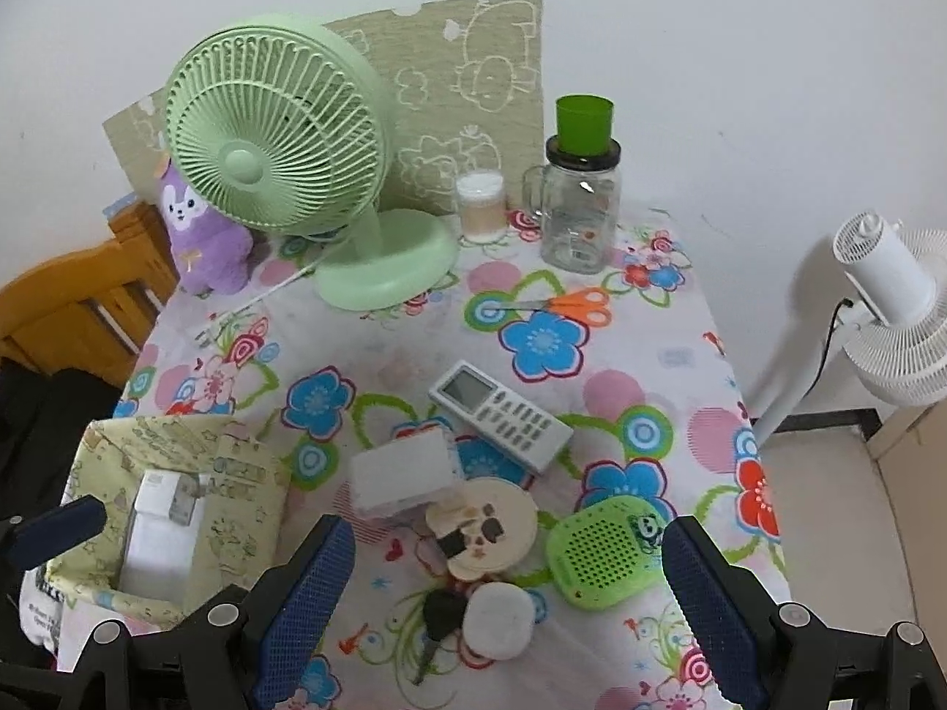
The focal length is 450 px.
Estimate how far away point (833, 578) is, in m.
0.904
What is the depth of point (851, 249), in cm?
43.7
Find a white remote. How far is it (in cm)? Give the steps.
Location: (512, 424)
Endpoints: (483, 437), (514, 392)
Size in pixels = √((514 - 483)² + (437 - 392)²) = 55 px
True size ≈ 4.5 cm
Distance from the camera = focal length × true size / size in pixels = 450 × 4.5 / 55 = 36.8 cm
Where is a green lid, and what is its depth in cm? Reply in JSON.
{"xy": [582, 116], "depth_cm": 32.7}
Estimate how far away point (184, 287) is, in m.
0.500
